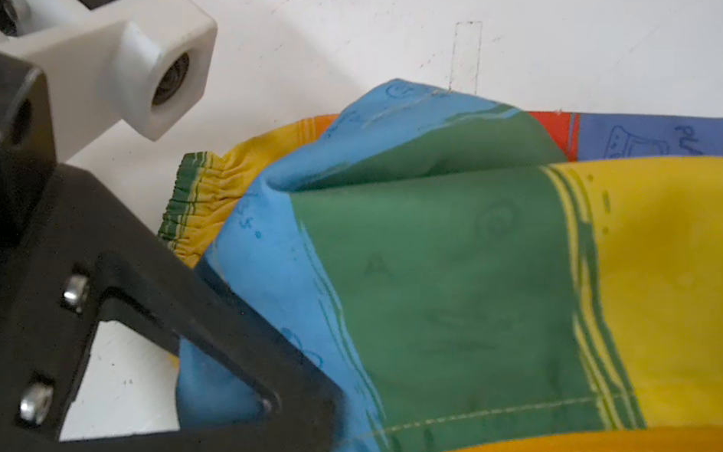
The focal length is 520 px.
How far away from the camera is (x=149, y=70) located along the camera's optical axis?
143 mm

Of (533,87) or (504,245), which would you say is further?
(533,87)

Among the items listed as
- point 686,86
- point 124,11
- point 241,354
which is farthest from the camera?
point 686,86

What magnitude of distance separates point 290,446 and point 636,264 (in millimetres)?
91

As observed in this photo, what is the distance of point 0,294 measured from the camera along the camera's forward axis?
0.091m

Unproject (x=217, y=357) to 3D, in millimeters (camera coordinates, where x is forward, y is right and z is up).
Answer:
(117, -35, -30)

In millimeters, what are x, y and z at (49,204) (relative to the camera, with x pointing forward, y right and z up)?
(104, -69, 5)

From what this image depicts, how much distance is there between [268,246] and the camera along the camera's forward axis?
13.4 centimetres

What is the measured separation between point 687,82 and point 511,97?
65 mm

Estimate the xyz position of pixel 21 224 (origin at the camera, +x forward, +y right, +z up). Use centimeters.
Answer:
(9.7, -7.1, 0.0)

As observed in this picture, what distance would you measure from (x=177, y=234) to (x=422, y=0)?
0.173 m

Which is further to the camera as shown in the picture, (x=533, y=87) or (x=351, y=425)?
(x=533, y=87)

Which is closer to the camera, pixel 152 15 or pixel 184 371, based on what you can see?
pixel 184 371

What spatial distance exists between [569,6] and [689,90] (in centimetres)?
6.6

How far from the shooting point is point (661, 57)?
0.248 meters

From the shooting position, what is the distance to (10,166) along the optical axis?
8.7cm

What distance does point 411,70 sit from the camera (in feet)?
0.880

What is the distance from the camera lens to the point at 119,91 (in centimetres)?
14.8

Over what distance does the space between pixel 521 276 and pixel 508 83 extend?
0.471 feet

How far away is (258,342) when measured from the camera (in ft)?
0.399

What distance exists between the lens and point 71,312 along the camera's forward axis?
10.0 centimetres

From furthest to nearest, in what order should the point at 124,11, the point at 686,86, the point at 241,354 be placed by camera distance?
the point at 686,86
the point at 124,11
the point at 241,354

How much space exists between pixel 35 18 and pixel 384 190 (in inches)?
4.30
